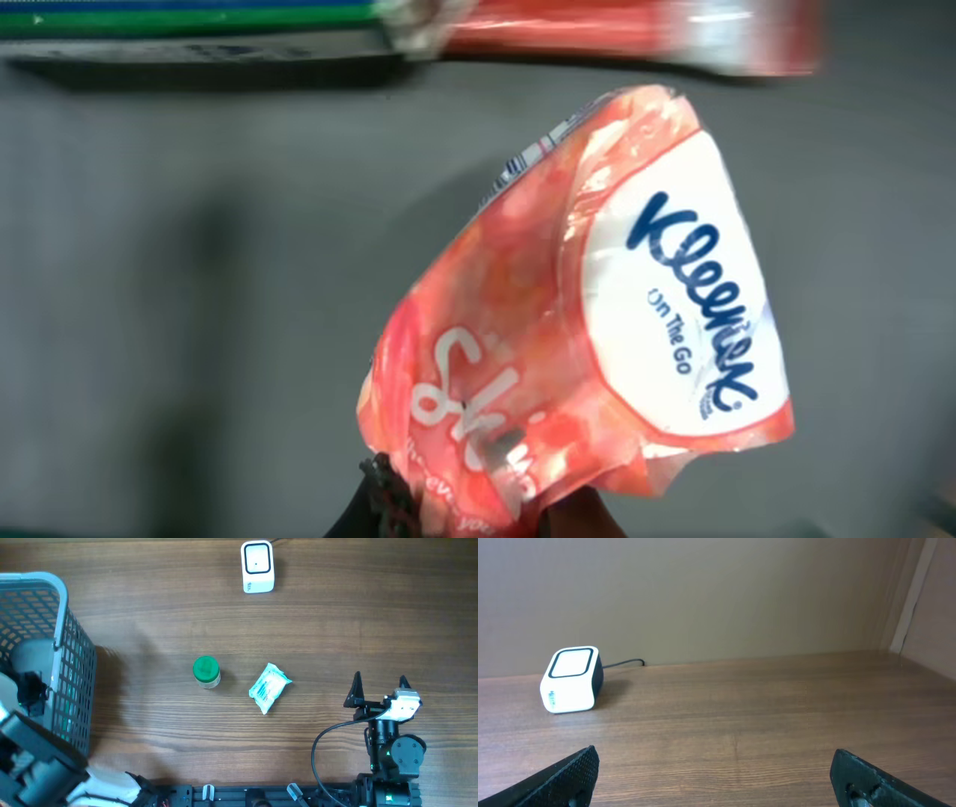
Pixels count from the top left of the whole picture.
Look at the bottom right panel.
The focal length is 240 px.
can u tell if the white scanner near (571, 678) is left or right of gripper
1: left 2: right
1

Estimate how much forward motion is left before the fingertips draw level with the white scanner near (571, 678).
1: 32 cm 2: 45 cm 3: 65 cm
1

